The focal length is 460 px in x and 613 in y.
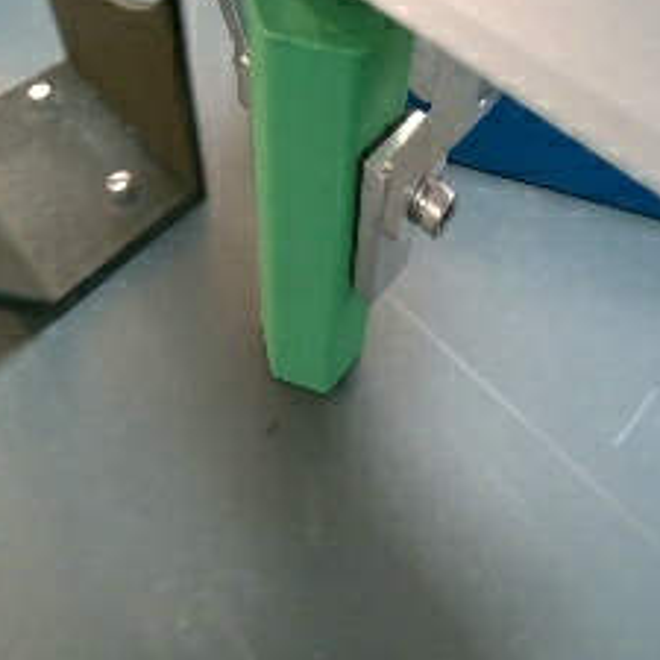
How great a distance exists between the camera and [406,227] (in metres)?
0.12

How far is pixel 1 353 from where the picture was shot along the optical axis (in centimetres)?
16.7

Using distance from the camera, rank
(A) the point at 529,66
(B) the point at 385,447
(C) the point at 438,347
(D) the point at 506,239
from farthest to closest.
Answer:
1. (D) the point at 506,239
2. (C) the point at 438,347
3. (B) the point at 385,447
4. (A) the point at 529,66

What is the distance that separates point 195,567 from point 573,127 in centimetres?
13.1

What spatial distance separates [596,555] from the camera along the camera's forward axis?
0.15m

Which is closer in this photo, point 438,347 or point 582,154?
point 438,347

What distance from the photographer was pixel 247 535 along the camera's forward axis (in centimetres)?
14.6

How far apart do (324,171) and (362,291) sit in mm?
33

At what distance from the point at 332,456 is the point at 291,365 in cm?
2.8

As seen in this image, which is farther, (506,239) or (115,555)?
(506,239)

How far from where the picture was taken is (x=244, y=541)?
14.5 cm

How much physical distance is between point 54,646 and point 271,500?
6.9cm

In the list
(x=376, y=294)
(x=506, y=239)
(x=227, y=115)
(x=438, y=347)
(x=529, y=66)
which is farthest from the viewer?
(x=227, y=115)

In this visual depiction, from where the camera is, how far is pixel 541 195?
229mm

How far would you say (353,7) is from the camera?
101 mm

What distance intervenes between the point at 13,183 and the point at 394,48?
186mm

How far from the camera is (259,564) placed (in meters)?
0.14

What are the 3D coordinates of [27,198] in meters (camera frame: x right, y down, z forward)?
(-0.135, -0.044, 0.195)

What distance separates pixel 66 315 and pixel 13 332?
0.02m

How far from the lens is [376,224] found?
0.393 feet

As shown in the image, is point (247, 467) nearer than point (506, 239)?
Yes

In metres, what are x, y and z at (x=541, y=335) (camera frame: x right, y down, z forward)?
(0.085, 0.002, 0.190)

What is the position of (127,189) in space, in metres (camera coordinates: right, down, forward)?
(-0.090, -0.047, 0.196)
